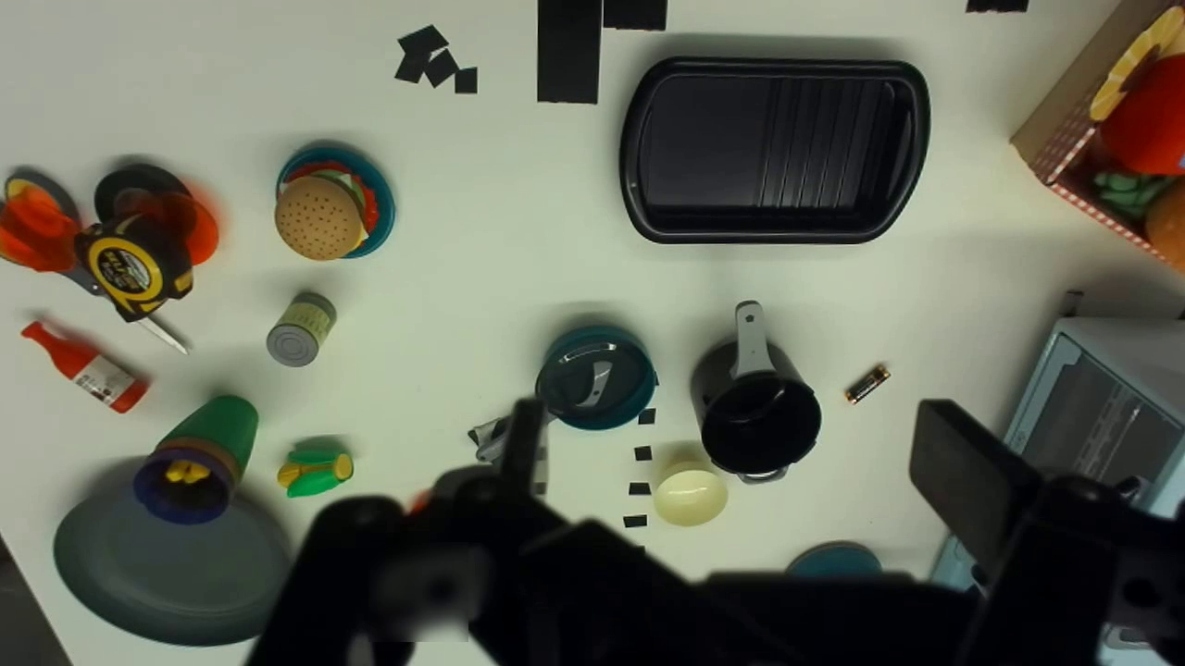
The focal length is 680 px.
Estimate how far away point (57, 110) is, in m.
0.540
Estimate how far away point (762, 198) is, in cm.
60.8
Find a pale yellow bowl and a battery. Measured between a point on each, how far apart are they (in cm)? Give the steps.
Pale yellow bowl: pixel (692, 493), depth ≈ 75.7 cm
Battery: pixel (878, 376), depth ≈ 70.3 cm
Gap across the image ≈ 22.8 cm
Depth gap = 75.7 - 70.3 = 5.4 cm
Straight-line distance = √(gap across the image² + depth gap²) = √(22.8² + 5.4²) = 23.4 cm
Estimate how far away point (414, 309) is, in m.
0.646
